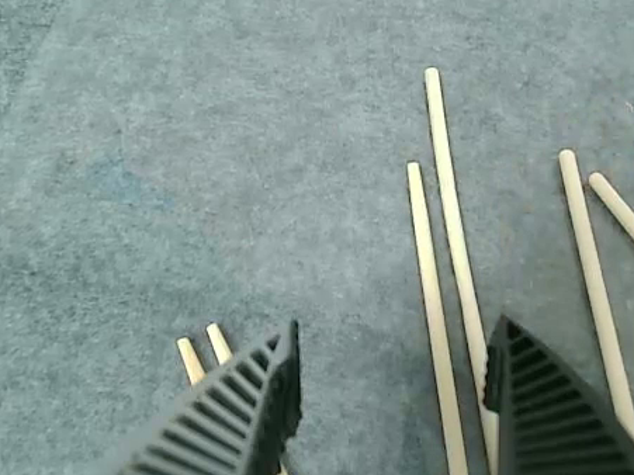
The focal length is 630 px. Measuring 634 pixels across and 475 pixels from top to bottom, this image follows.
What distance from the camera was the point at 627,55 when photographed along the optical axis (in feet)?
0.828

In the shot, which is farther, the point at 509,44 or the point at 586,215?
the point at 509,44

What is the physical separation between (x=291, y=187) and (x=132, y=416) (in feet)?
0.311

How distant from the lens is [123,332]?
0.217m

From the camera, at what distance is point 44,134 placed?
9.70 inches

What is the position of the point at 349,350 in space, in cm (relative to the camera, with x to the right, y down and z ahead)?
(1.1, 3.8, 21.3)

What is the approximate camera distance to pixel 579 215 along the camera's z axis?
8.84 inches

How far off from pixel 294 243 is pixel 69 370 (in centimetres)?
8.5

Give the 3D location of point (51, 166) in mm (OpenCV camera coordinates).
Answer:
(-98, -26, 241)

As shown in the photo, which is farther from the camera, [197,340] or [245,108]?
[245,108]

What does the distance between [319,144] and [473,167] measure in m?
0.059

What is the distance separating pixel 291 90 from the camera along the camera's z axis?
0.823 feet

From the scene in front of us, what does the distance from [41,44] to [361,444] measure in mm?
199

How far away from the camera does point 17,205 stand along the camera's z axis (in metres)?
0.236

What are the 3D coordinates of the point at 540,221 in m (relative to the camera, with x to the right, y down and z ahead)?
(0.081, -0.006, 0.227)

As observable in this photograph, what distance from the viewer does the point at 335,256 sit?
225 mm

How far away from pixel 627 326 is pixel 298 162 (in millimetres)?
130

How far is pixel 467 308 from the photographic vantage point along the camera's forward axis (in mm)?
215

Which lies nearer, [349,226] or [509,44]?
[349,226]

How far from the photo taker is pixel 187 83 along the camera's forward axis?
25.3 centimetres

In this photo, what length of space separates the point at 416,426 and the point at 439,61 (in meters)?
0.143
